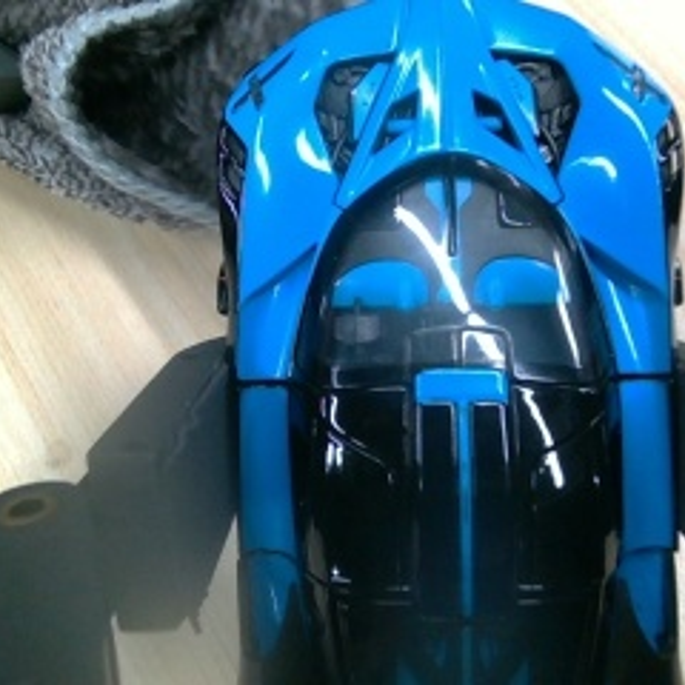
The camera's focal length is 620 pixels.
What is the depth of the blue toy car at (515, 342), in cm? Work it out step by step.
True span ~ 5.6 cm
Endpoints: (229, 342), (672, 342)
Apparent span = 672 - 229 = 443 px
Distance from the camera = focal length * true span / apparent span = 620 * 5.6 / 443 = 7.8 cm
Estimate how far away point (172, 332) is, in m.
0.141
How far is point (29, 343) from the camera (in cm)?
14.2
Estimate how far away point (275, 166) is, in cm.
8.0
